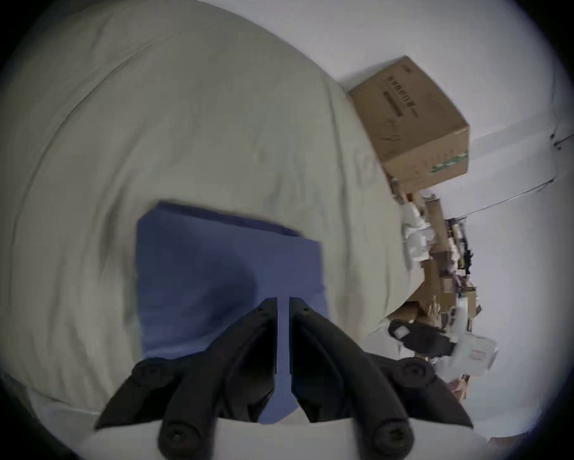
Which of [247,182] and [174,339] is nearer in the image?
[174,339]

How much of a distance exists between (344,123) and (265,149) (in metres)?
0.471

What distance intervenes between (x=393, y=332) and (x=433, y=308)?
1.138 m

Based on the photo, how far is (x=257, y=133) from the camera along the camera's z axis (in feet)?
0.832

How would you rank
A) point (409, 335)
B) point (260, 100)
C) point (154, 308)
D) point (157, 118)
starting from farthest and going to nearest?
point (260, 100) → point (409, 335) → point (157, 118) → point (154, 308)

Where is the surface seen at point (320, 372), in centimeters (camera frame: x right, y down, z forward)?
(1.4, 6.0, 6.0)

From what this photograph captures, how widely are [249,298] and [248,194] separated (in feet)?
0.400

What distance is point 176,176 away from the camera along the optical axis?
0.160m

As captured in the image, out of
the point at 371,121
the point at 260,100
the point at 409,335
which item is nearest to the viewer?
the point at 409,335

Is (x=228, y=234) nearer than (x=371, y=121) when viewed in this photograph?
Yes

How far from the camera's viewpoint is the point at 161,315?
11.6cm

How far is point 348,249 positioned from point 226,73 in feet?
1.356

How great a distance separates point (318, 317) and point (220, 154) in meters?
0.207

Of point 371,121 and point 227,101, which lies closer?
point 227,101

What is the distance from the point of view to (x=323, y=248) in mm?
282

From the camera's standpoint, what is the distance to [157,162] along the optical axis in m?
0.148

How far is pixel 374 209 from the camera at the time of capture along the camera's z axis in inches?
19.38

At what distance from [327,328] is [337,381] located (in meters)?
0.028

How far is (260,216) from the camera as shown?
0.220m

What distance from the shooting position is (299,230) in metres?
0.258

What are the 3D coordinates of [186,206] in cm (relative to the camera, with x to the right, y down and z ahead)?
(-10.1, -2.3, 16.3)

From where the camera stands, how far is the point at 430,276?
3.308 ft

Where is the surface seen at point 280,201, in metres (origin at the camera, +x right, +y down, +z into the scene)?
(-0.009, -0.039, 0.248)
